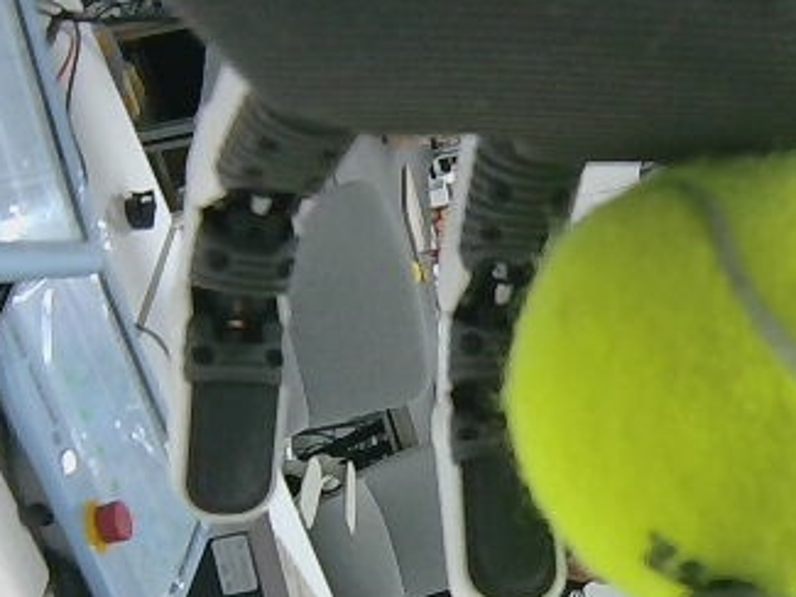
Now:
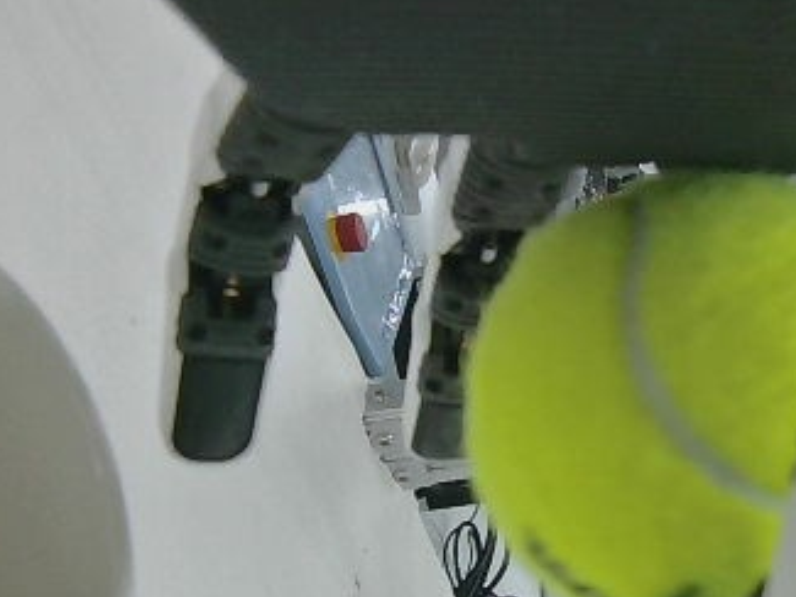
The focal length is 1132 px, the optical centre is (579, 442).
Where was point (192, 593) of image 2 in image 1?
out of view
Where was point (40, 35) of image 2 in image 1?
out of view
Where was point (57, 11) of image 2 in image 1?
out of view
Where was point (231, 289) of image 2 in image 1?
moved
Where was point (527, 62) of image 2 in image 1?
on the gripper
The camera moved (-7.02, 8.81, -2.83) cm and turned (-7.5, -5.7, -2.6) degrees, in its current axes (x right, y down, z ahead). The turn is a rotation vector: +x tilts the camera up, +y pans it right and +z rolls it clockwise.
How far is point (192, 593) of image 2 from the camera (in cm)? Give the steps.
In image 1: out of view, so can't triangulate
Depth ~ 42.0 cm
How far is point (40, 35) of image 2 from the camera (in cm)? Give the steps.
In image 1: out of view, so can't triangulate
Depth ~ 37.0 cm
